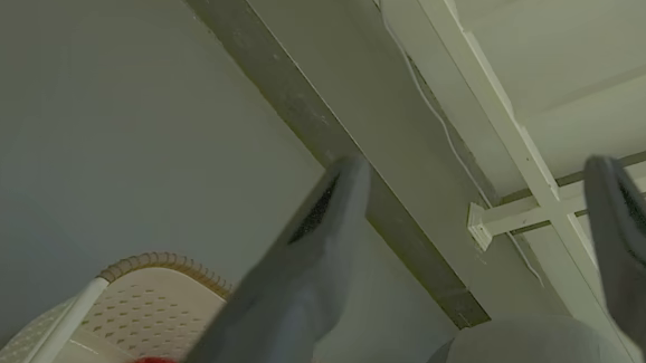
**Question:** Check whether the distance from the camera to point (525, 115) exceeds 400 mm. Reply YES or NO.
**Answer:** YES.

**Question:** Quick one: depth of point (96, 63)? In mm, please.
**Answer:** 623

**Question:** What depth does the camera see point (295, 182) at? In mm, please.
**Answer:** 806

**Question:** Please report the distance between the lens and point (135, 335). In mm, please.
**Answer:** 483

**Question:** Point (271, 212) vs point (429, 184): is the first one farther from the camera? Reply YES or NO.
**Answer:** NO.

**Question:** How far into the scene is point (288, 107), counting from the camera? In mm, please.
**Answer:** 805

